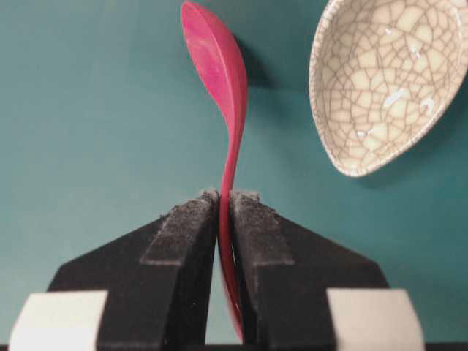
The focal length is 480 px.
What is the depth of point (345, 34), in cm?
20.3
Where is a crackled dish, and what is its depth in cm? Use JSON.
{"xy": [387, 80], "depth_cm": 21.1}
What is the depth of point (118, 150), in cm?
23.9
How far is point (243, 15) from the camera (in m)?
0.218
